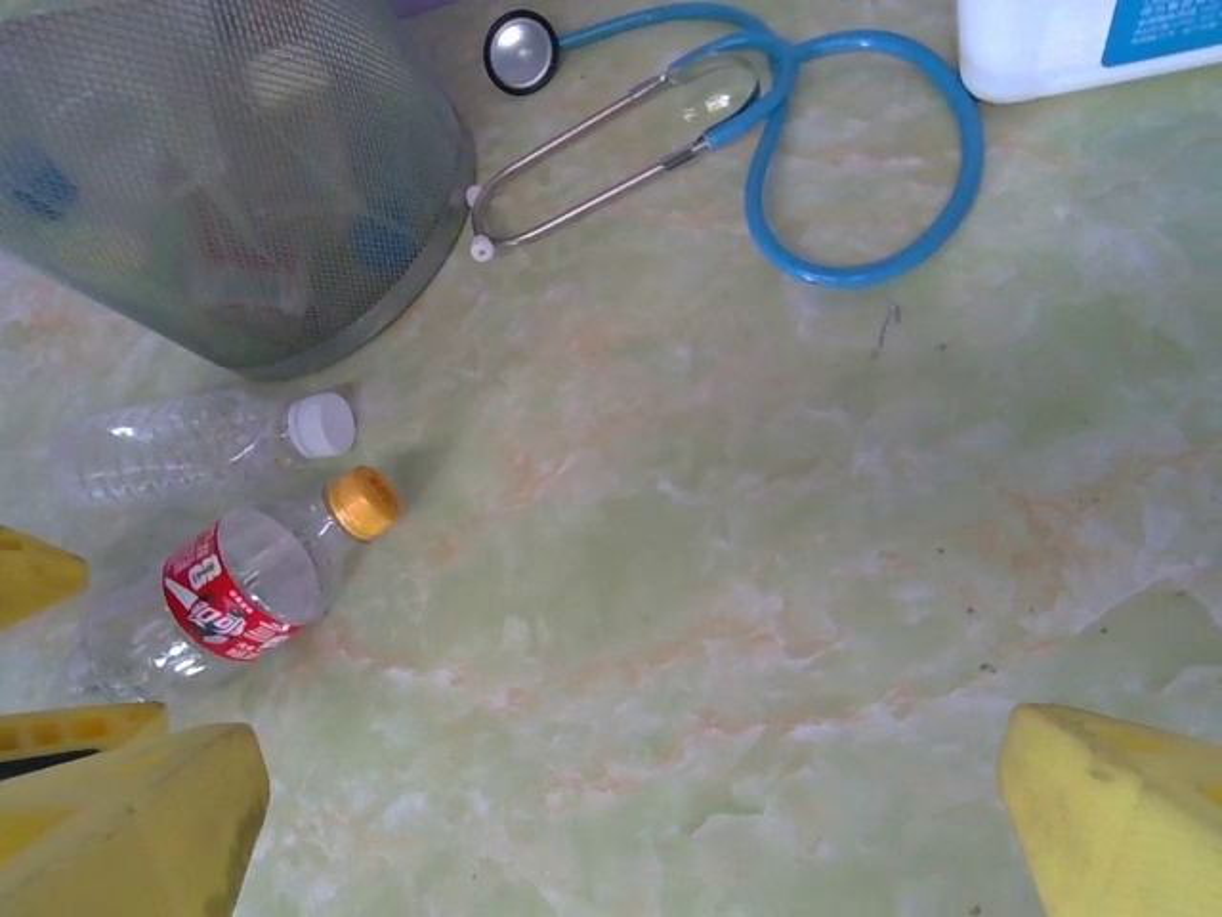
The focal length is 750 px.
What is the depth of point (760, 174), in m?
0.343
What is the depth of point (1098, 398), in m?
0.261
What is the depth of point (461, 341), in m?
0.385
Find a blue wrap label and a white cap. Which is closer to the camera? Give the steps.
Blue wrap label: at (1180, 33), depth ≈ 27.1 cm
White cap: at (319, 419), depth ≈ 37.0 cm
Depths: 27.1 < 37.0
Closer to the camera: blue wrap label
